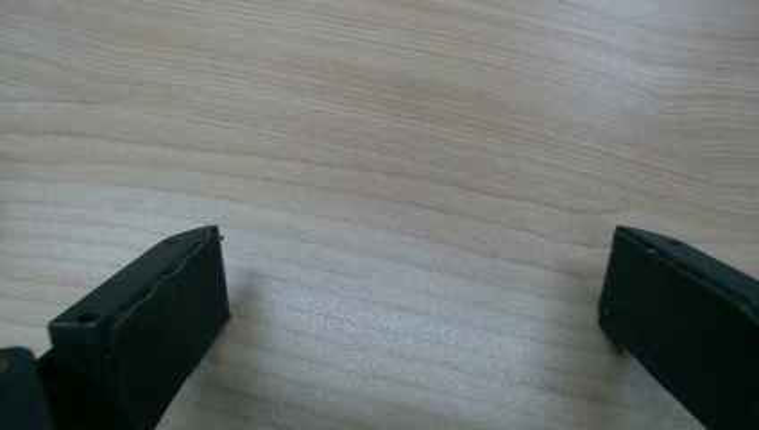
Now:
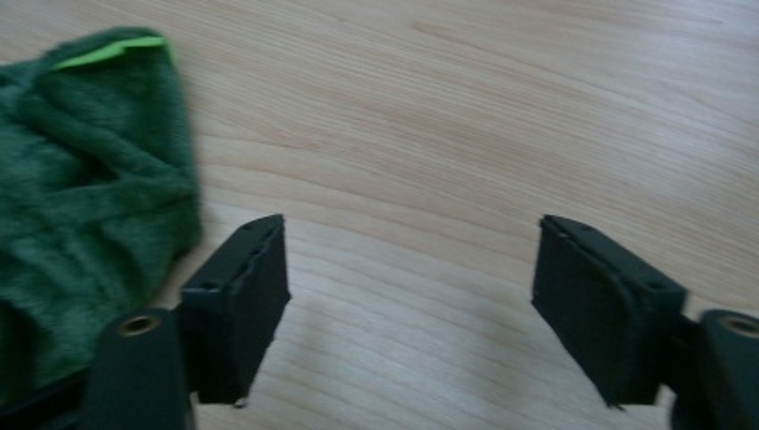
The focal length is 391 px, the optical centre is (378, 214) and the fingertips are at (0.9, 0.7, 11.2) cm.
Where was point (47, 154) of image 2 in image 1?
out of view
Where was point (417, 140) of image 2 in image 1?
[245, 77]
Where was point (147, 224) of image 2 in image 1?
out of view
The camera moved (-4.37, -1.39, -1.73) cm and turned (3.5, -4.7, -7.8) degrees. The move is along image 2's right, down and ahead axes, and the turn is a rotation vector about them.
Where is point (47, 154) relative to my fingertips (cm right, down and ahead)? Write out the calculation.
Same point in image 1: out of view, so can't triangulate
Estimated depth ≈ 13.3 cm
Right of the camera ≈ -11.4 cm
Down from the camera ≈ -2.1 cm
From the fingertips = (right, down, depth) − fingertips = (-11.4, -2.1, 13.3) − (0.9, 0.7, 11.2) = (-12.3, -2.8, 2.1) cm
Between the fingers? no
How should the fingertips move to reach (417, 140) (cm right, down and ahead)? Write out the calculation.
Same point in image 1: (245, 77)
Lens distortion: small
Corrected for the turn = (245, 77) rotated by (-3.5, 4.7, 7.8) degrees = (299, 92)
Parallax in x = 299 − 417 = -118 px
Pixels from centre = 299 − 378 = -79 px
Depth = (focal length × move right − pixels from centre × move ahead) ÷ parallax = (391 × (-4.37) − (-79) × (-1.73)) ÷ (-118) = (-1708.67 − 136.67) ÷ (-118) = -1845.34 ÷ (-118) = 15.6 cm
Right of the camera = (x − centre x) × depth ÷ focal length = (417 − 378) × 15.6 ÷ 391 = 1.6 cm
Down from the camera = (y − centre y) × depth ÷ focal length = (140 − 214) × 15.6 ÷ 391 = -3.0 cm
From the fingertips = (right, down, depth) − fingertips = (1.6, -3.0, 15.6) − (0.9, 0.7, 11.2) = (0.7, -3.7, 4.4) cm
Between the fingers? no
